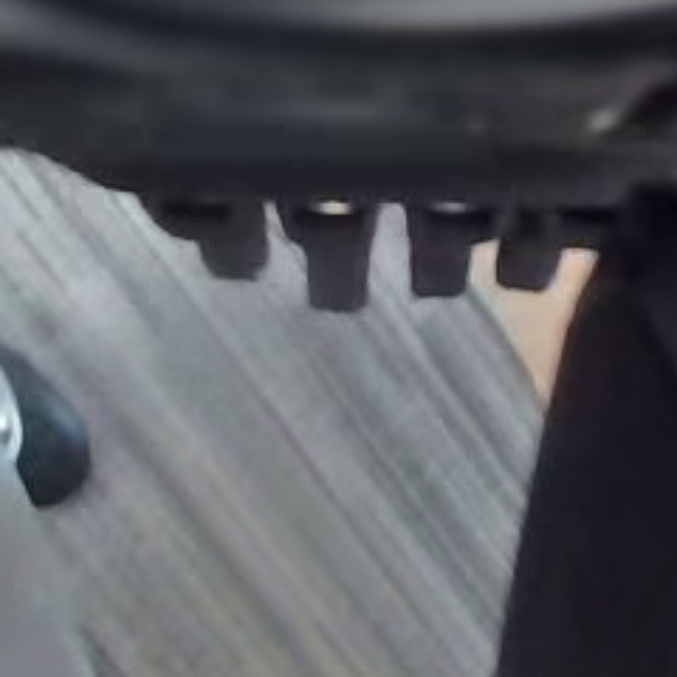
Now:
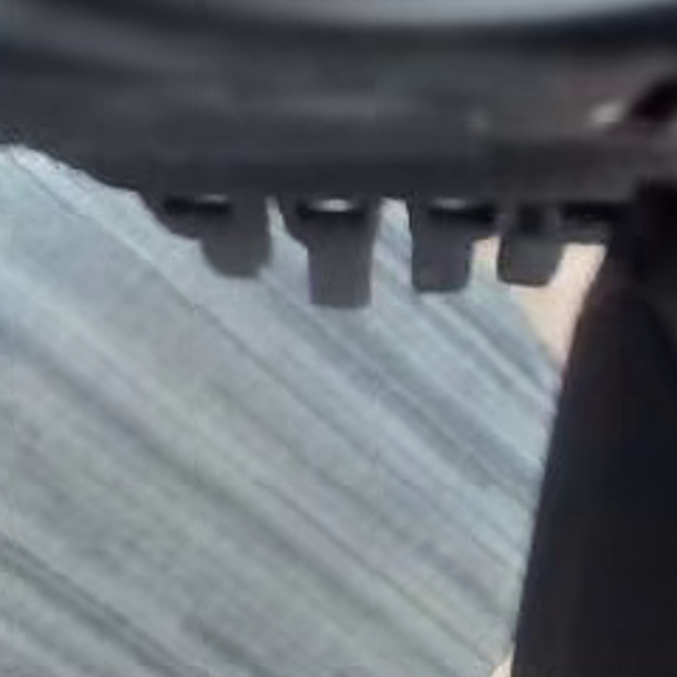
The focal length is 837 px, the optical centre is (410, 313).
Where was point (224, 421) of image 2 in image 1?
[300, 561]
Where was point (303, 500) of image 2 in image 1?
[351, 650]
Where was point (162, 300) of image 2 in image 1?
[274, 439]
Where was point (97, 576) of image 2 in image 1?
out of view
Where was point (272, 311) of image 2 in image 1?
[364, 468]
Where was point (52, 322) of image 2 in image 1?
[177, 442]
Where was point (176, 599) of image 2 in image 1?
out of view
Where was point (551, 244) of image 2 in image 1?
on the gripper
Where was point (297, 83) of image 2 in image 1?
on the gripper
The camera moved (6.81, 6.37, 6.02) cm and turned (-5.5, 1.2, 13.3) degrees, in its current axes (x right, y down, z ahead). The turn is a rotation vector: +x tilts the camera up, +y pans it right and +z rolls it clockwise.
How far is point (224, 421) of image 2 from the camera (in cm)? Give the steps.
Same point in image 1: (300, 561)
Lens distortion: small
Without the rotation = (300, 561) rotated by (5.5, -1.2, -13.3) degrees = (335, 497)
Shift in x = 335 - 224 = 111 px
Pixels from centre = 335 - 410 = -75 px
Depth = (focal length · move right - pixels from centre · move ahead) / shift = (837 · 6.81 - (-75) · 6.02) / 111 = (5699.97 - (-451.5)) / 111 = 6151.47 / 111 = 55.4 cm
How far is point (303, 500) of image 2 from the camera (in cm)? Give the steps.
Same point in image 1: (351, 650)
Lens distortion: small
Without the rotation = (351, 650) rotated by (5.5, -1.2, -13.3) degrees = (403, 567)
Shift in x = 403 - 303 = 100 px
Pixels from centre = 403 - 410 = -7 px
Depth = (focal length · move right - pixels from centre · move ahead) / shift = (837 · 6.81 - (-7) · 6.02) / 100 = (5699.97 - (-42.14)) / 100 = 5742.11 / 100 = 57.4 cm
